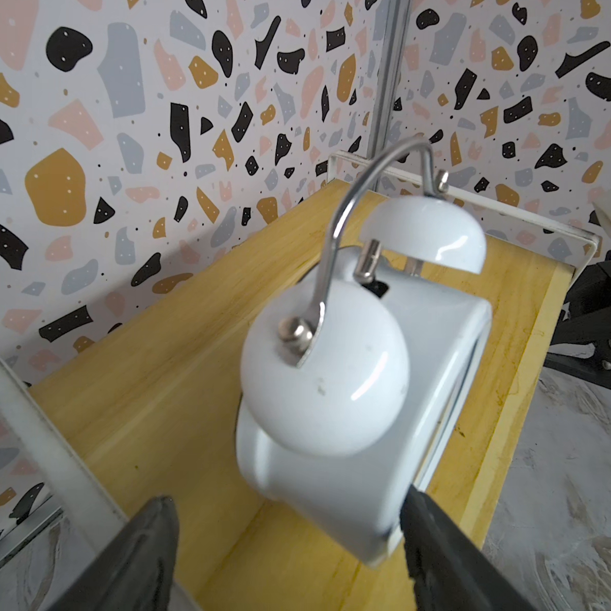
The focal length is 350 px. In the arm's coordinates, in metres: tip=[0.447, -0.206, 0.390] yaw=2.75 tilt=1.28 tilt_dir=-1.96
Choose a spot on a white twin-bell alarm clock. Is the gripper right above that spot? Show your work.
White twin-bell alarm clock: at (336, 394)
Where the gripper would land: (290, 510)
Gap right in the picture ≈ 0.008 m
Gap up in the picture ≈ 0.001 m
Picture right, in the arm's axes = (cos(yaw), sin(yaw)) = (cos(2.75), sin(2.75)) = (-0.924, 0.382)
Picture up, in the arm's axes = (-sin(yaw), cos(yaw)) = (-0.382, -0.924)
Move = gap right × picture right + gap up × picture up = 0.008 × (-0.924, 0.382) + 0.001 × (-0.382, -0.924) = (-0.008, 0.002) m
Goal = tip + move = (0.447, -0.206) + (-0.008, 0.002) = (0.439, -0.204) m
Length of the move = √((-0.008)² + 0.002²) = 0.008 m
Lined up (within 0.02 m)? 0.008 < 0.02, so yes
